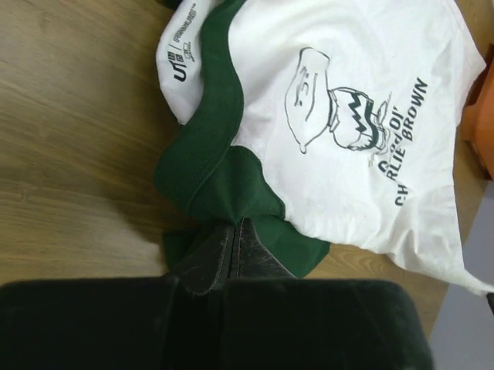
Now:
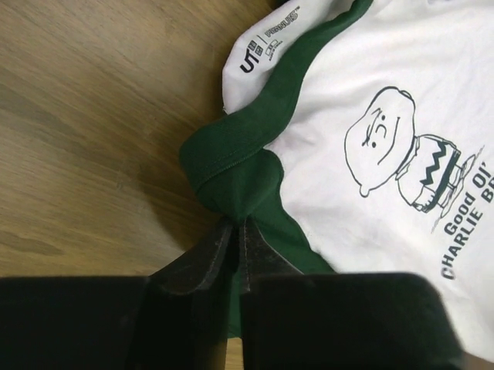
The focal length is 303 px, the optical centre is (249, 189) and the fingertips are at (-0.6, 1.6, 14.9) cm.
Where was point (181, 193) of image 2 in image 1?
[97, 193]
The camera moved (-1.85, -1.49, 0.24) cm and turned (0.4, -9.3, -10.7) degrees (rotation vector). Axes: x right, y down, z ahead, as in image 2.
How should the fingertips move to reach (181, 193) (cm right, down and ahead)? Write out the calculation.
Match in image 1: (97, 193)
Lens distortion: small
Without the rotation = (97, 193) rotated by (-0.4, 9.3, 10.7) degrees = (156, 173)
Shift in x = 156 - 181 = -25 px
Pixels from centre = 156 - 249 = -93 px
Depth = (focal length * move right - pixels from centre * move ahead) / shift = (303 * (-1.85) - (-93) * 0.24) / (-25) = (-560.55 - (-22.32)) / (-25) = -538.23 / (-25) = 21.5 cm
Right of the camera = (x - centre x) * depth / focal length = (181 - 249) * 21.5 / 303 = -4.8 cm
Down from the camera = (y - centre y) * depth / focal length = (193 - 189) * 21.5 / 303 = 0.3 cm
From the fingertips = (right, down, depth) - fingertips = (-4.8, 0.3, 21.5) - (-0.6, 1.6, 14.9) = (-4.2, -1.3, 6.6) cm
Between the fingers? no
